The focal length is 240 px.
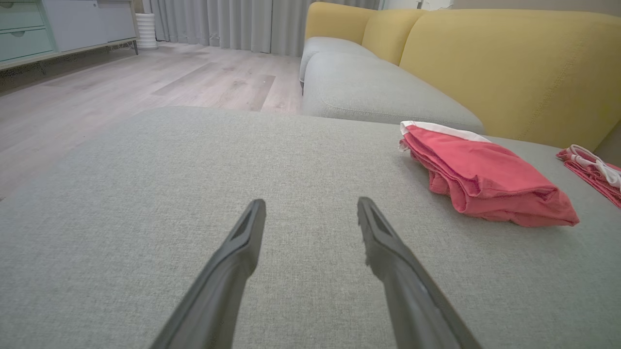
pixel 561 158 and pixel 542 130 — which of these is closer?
pixel 561 158

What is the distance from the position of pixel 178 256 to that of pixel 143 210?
0.071 m

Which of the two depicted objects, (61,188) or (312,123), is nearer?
(61,188)

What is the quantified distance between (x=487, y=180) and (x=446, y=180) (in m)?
0.040

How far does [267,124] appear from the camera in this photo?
1.367ft

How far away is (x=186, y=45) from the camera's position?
322.7 centimetres

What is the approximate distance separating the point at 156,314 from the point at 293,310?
9.8cm

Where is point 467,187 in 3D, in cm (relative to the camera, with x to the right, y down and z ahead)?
(15.9, 0.2, 23.7)

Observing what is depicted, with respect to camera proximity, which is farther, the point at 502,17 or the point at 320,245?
the point at 502,17

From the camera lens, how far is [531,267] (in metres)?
0.225

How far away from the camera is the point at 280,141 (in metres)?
0.363

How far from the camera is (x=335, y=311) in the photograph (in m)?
0.179

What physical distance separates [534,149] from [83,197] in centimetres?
75.4

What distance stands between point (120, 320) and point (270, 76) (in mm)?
2463

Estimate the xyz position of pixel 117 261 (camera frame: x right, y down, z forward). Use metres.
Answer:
(-0.157, 0.063, 0.187)

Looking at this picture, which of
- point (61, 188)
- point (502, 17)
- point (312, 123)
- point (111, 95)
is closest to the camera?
point (61, 188)

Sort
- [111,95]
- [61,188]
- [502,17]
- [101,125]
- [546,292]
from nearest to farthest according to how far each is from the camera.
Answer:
1. [546,292]
2. [61,188]
3. [502,17]
4. [101,125]
5. [111,95]

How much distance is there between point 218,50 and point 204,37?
0.456 m

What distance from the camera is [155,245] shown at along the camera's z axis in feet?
0.660

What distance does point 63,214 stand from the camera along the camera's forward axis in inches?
8.56

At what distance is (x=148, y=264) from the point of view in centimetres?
18.9

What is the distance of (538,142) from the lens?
2.251ft

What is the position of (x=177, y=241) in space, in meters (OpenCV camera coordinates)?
(-0.117, 0.050, 0.207)
